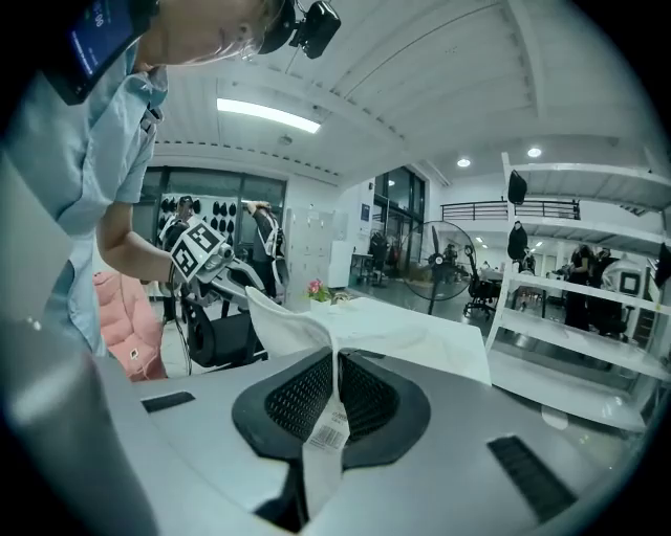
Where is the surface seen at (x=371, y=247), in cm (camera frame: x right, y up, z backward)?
(98.2, 67.2, -439.3)

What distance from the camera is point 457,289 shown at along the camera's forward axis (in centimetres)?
130.1

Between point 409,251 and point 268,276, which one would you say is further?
point 268,276

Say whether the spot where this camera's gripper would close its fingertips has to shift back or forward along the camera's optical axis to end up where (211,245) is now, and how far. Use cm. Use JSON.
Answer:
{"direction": "forward", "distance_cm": 13.3}

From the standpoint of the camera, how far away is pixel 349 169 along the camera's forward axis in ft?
10.15

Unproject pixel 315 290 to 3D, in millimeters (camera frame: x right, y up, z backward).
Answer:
(-91, -80, -650)

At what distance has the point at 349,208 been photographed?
12.622ft

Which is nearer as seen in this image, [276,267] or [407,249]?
[407,249]

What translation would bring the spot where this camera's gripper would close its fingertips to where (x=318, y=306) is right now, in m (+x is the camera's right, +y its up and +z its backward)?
(-0.072, -0.094, -0.546)

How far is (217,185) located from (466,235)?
4.09 m

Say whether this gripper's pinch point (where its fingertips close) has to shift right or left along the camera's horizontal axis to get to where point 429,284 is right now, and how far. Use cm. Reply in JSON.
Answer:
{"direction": "right", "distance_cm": 93.6}

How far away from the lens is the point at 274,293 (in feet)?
7.70

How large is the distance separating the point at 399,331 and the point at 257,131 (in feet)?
10.42

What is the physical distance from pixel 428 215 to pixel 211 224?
287.36 inches

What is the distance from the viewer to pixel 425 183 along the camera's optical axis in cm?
600.1

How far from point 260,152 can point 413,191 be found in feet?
18.77

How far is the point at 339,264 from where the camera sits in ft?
11.15

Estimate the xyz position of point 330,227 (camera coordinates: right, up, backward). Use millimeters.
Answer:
(-127, 898, -3187)

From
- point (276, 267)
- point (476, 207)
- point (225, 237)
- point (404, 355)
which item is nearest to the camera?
point (404, 355)

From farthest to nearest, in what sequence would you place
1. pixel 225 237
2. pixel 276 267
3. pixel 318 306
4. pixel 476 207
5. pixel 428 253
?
pixel 476 207, pixel 225 237, pixel 276 267, pixel 428 253, pixel 318 306

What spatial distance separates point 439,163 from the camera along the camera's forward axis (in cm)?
497.9

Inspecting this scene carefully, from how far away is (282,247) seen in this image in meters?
2.31

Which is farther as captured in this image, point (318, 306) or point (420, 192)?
point (420, 192)

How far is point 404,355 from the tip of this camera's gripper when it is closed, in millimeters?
423

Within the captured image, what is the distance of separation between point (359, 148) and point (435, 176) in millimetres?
5585

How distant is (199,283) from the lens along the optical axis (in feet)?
0.74

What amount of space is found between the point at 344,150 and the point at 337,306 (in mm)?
2863
